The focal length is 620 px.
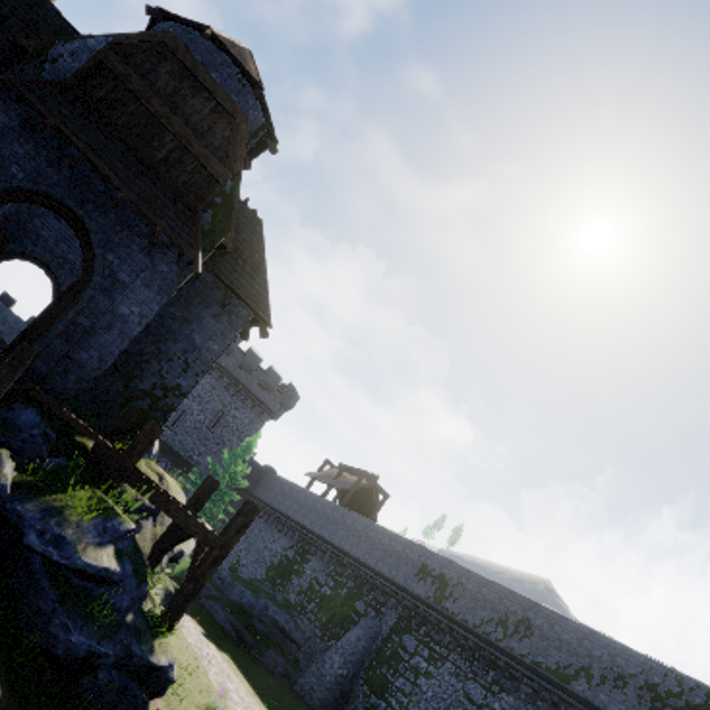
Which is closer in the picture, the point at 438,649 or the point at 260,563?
the point at 438,649

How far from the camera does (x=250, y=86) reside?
20314mm

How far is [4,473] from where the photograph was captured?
31.4 feet

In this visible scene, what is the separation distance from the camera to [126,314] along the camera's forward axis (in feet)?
49.8

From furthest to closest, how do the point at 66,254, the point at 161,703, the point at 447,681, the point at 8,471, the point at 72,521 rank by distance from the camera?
1. the point at 447,681
2. the point at 66,254
3. the point at 161,703
4. the point at 72,521
5. the point at 8,471

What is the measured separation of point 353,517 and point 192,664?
22.8 m

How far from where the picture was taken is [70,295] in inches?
576

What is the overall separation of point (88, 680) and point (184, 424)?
41395mm

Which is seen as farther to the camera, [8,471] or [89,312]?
[89,312]

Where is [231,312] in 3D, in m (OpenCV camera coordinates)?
(-4.11, -1.44, 19.74)

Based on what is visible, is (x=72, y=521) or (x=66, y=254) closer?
(x=72, y=521)

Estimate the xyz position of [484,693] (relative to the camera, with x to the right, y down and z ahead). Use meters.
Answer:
(5.51, 14.84, 28.67)

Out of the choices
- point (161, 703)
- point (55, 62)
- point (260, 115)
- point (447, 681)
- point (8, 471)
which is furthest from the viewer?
point (447, 681)

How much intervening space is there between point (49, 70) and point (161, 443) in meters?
39.6

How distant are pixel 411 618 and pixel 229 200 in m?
26.4

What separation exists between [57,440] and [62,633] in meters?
4.87

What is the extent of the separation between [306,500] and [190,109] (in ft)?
123

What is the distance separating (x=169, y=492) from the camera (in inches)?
644

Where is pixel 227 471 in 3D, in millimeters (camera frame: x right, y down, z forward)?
(-9357, 8161, 43995)

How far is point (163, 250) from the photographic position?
15605 mm

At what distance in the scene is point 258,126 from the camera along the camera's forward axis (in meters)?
21.4

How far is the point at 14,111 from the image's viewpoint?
13734 mm

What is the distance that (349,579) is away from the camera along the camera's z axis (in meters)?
39.9
